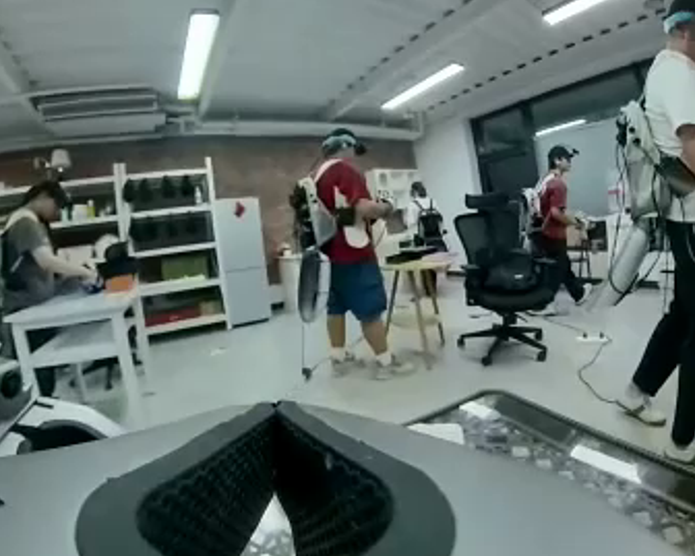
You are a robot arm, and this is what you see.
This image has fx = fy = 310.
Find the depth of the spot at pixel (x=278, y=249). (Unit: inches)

Around 169.1in.

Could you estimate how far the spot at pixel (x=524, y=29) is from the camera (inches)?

Around 104.0in.

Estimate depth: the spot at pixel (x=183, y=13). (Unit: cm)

Around 170.3cm.

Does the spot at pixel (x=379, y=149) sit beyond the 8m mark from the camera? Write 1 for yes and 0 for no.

0

